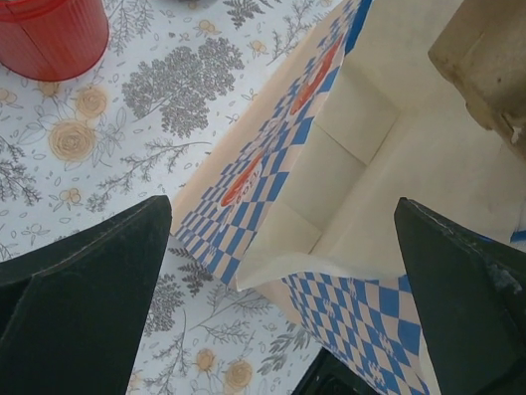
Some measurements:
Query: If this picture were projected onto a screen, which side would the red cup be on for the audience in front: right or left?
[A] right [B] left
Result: B
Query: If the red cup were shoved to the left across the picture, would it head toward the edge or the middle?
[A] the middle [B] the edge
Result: B
